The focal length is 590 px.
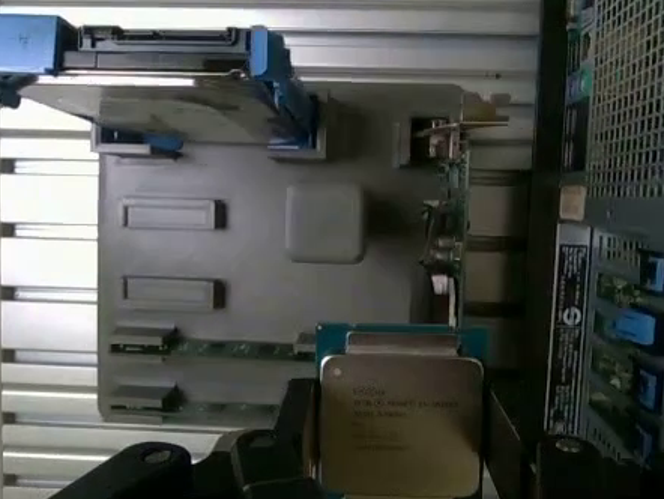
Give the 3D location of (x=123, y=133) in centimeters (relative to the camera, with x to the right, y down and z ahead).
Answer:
(-11.4, -6.4, 32.4)

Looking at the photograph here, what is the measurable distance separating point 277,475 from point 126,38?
0.162 m

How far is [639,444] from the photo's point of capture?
8.36 inches

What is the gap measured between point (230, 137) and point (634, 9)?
20.4 cm

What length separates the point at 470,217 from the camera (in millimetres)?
347

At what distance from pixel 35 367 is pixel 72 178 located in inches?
4.78

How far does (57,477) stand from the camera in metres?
0.381

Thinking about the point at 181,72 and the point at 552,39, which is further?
the point at 552,39

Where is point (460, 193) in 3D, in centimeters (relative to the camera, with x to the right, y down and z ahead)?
(5.9, -2.6, 26.8)

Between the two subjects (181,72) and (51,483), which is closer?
(181,72)

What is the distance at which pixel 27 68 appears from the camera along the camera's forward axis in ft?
0.641

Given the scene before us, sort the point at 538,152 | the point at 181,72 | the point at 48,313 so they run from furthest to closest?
the point at 48,313 → the point at 538,152 → the point at 181,72

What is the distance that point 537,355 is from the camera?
1.091 ft

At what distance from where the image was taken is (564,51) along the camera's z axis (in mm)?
316

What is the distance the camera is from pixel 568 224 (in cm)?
32.4

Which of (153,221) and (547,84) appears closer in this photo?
(547,84)

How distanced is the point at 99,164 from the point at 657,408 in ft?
1.024

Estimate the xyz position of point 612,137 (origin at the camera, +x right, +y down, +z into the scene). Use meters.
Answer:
(0.124, -0.049, 0.255)

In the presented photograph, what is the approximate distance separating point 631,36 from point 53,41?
0.219m

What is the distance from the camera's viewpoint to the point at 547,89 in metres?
0.319

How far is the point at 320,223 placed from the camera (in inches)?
8.23

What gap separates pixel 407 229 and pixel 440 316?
3.20 inches

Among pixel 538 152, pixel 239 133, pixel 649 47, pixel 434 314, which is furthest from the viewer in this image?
pixel 538 152
